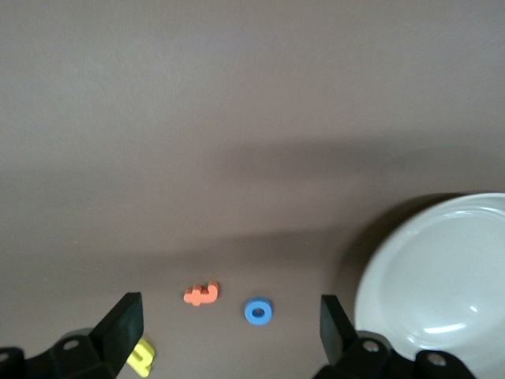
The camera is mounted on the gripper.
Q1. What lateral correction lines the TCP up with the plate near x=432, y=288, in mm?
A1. Right by 173 mm

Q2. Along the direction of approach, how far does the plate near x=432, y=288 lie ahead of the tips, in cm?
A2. Approx. 10.5 cm

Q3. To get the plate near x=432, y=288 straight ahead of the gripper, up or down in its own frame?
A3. Down

